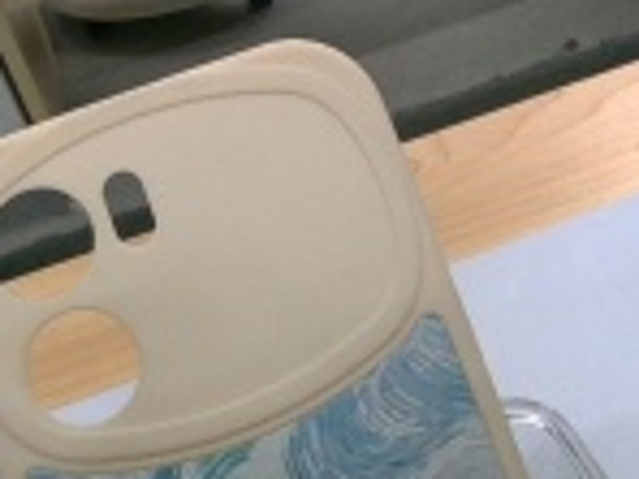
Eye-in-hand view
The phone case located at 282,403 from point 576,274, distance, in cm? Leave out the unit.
16.7
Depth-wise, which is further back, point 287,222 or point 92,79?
point 92,79
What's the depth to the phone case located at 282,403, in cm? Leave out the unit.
15.4
